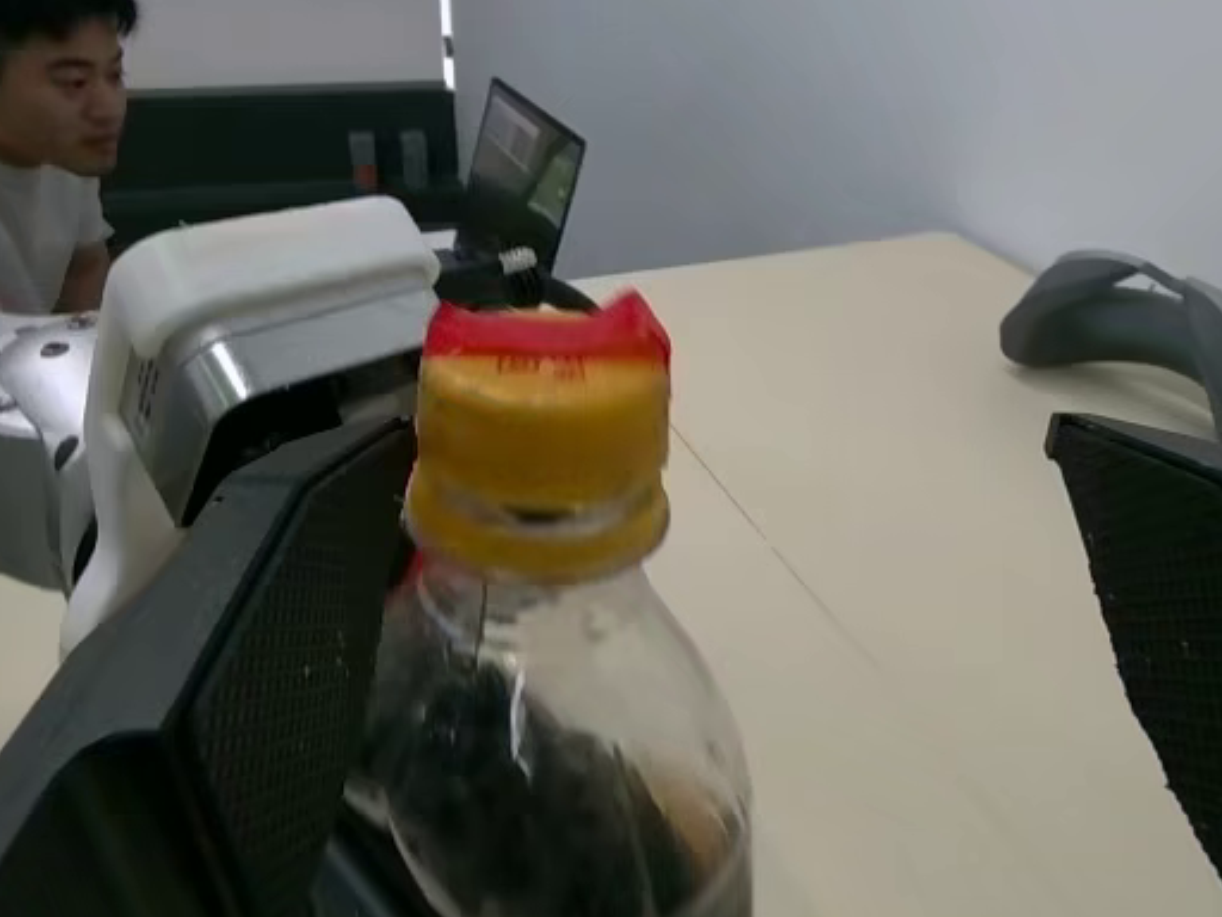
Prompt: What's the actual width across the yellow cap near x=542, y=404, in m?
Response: Looks like 0.026 m.

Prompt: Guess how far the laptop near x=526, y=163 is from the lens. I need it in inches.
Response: Depth: 36.4 in.

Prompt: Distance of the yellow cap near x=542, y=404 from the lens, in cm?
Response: The depth is 9.0 cm.

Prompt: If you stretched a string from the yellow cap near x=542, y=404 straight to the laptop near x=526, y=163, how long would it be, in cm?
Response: roughly 86.3 cm

